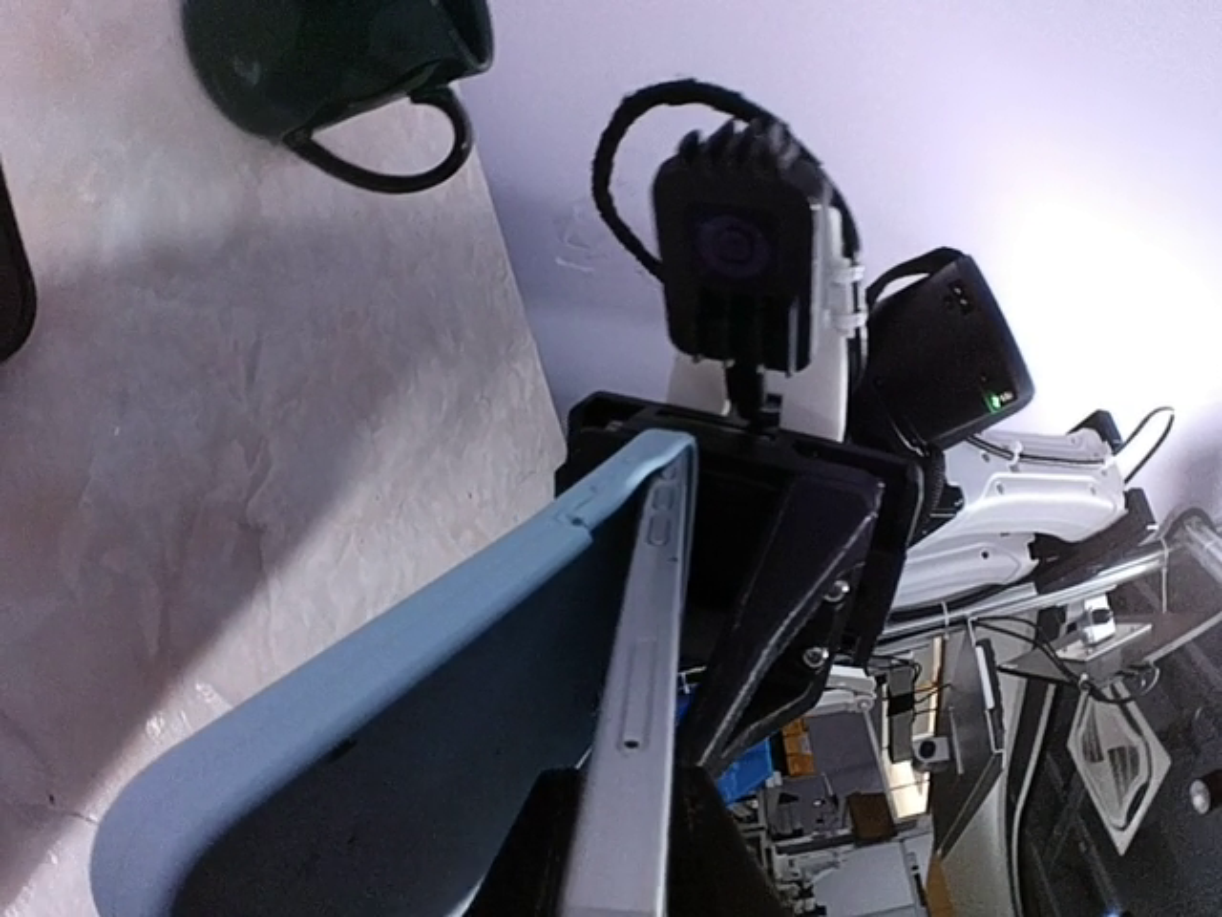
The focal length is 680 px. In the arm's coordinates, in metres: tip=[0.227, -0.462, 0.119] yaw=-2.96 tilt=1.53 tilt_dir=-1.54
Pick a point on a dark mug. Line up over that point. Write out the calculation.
Dark mug: at (291, 67)
Going straight down, the gripper lands at: (145, 803)
Offset right in the picture ~ -0.123 m, ignoring height (the point only appears right of the landing spot because of the viewpoint)
Offset up in the picture ~ 0.165 m
Picture right, in the arm's axes = (cos(yaw), sin(yaw)) = (cos(-2.96), sin(-2.96)) = (-0.984, -0.181)
Picture up, in the arm's axes = (-sin(yaw), cos(yaw)) = (0.181, -0.984)
Move = offset right * picture right + offset up * picture up = -0.123 * (-0.984, -0.181) + 0.165 * (0.181, -0.984) = (0.151, -0.140) m
Target = tip + move = (0.227, -0.462) + (0.151, -0.140) = (0.378, -0.602) m
Distance to move = sqrt(0.151**2 + (-0.140)**2) = 0.206 m
Lined up before the move (within 0.02 m)? 0.206 >= 0.02, so no
